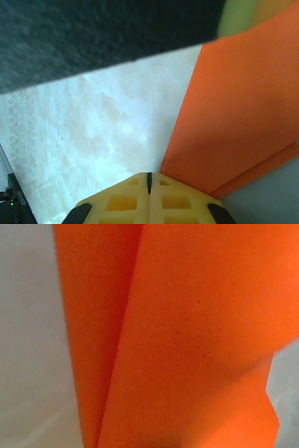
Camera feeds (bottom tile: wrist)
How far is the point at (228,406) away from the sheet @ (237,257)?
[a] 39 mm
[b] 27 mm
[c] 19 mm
[a] 39 mm
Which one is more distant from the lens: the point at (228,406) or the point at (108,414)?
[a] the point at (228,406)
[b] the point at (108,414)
[a] the point at (228,406)
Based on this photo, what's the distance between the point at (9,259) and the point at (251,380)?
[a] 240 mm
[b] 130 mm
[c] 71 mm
[c] 71 mm
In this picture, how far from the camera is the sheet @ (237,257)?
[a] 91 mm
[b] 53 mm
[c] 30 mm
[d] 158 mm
[a] 91 mm
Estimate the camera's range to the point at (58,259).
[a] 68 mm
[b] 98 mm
[a] 68 mm
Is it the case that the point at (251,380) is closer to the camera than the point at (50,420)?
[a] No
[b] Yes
[a] No
